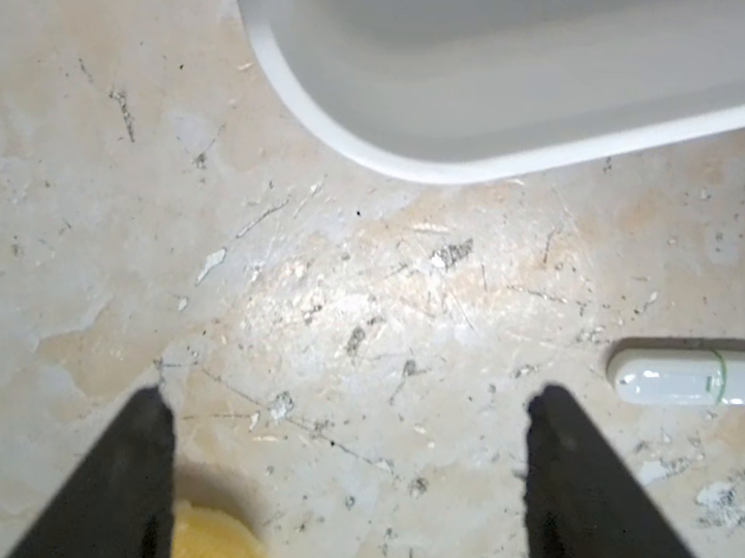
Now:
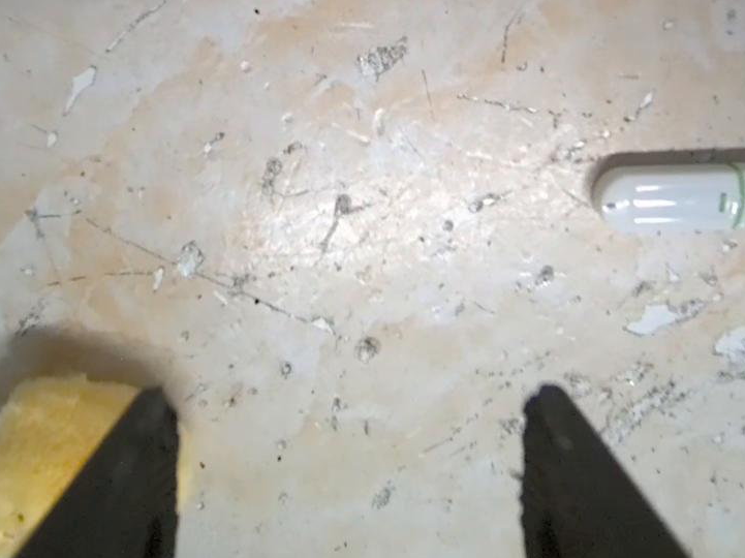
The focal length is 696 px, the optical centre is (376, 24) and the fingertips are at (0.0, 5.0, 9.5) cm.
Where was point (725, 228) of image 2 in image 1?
[709, 403]
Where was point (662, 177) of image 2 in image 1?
[661, 359]
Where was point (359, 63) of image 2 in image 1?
[433, 257]
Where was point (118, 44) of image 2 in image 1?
[246, 232]
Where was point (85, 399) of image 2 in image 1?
[192, 525]
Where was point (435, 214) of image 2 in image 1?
[482, 379]
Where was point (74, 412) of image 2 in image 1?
[186, 537]
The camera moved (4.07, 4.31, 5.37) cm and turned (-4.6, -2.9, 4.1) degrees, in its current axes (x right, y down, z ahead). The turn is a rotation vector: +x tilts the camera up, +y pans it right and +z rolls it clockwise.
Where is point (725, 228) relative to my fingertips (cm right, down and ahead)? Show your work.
Match in image 1: (709, 403)
Lens distortion: small, but non-square pixels can throw off triangulation
Depth ~ 19.3 cm
Right of the camera ~ 9.7 cm
Down from the camera ~ 5.3 cm
Offset = (right, down, depth) - fingertips = (9.7, 5.3, 19.3) - (0.0, 5.0, 9.5) = (9.7, 0.3, 9.8) cm
Would closing now pinch that exact spot? no
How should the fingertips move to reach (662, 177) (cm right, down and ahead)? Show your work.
Match in image 1: (661, 359)
Lens distortion: small, but non-square pixels can throw off triangulation
Depth ~ 18.9 cm
Right of the camera ~ 7.8 cm
Down from the camera ~ 3.9 cm
Offset = (right, down, depth) - fingertips = (7.8, 3.9, 18.9) - (0.0, 5.0, 9.5) = (7.8, -1.1, 9.4) cm
Would closing now pinch that exact spot? no
